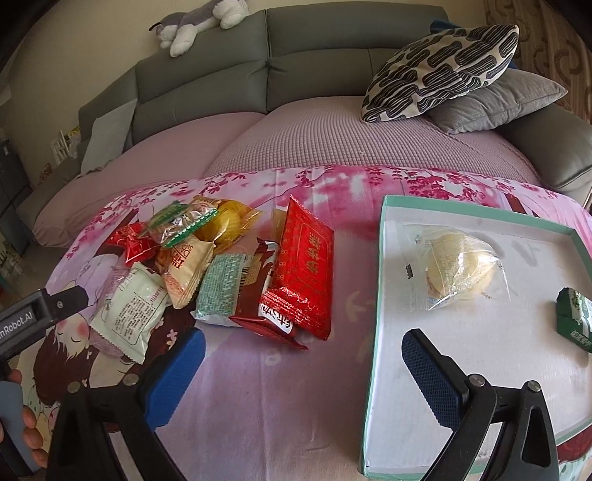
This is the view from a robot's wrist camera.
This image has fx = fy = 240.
What is the depth separation between the surface at 290,68 and the surface at 113,141, the farther of the two? Measure in millimeters. No need to be exact. Reply in plain English. The additional distance from the camera to the surface at 113,141, beyond the surface at 290,68, is 140 mm.
What is the depth separation between the surface at 193,384 and the surface at 316,243, the farther of the two? Measure in millimeters. No need to be exact. Reply in plain English. The additional distance from the camera to the surface at 316,243, beyond the surface at 193,384, is 54 mm.
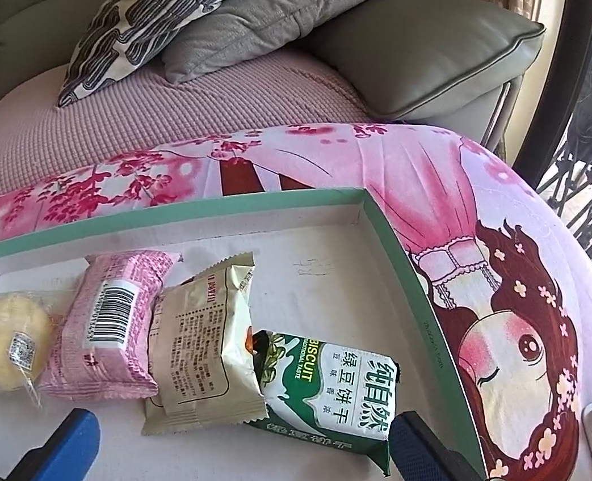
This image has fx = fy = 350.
What is the depth separation between the surface at 184,311 and the surface at 439,182, the farther of the two? Measure in millimeters. No need to be exact. Reply in plain English. The additional distance from the camera to the surface at 439,182, beyond the surface at 184,311, is 131 mm.
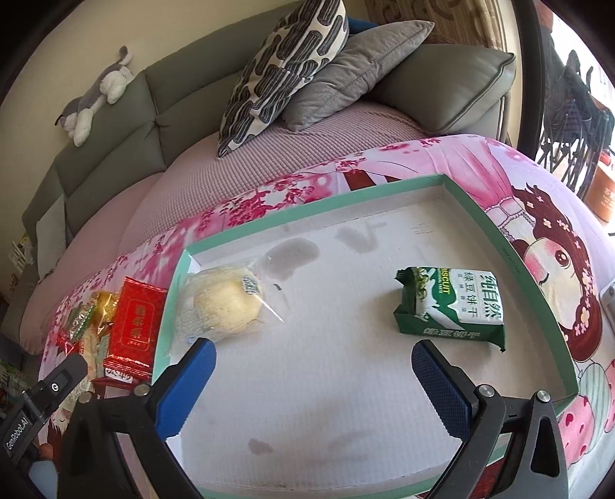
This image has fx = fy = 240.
What is the depth separation between the surface at 116,279 and the surface at 158,106, the farther of the two? Measure in millimeters. No need to be exact. Reply in plain English. The additional distance from the camera to the surface at 158,106, beyond the surface at 116,279, is 360 mm.
